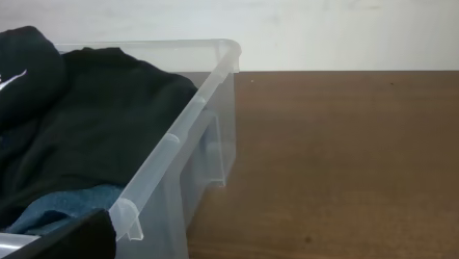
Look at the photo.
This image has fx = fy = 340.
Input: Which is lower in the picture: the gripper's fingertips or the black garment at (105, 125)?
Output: the gripper's fingertips
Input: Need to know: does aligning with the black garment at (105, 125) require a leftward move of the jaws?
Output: yes
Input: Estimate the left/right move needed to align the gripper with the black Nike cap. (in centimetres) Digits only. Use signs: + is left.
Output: +20.4
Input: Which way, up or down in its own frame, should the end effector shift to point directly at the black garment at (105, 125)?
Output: down
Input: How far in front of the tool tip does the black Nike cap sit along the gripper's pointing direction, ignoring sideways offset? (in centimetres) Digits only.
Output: 16.4
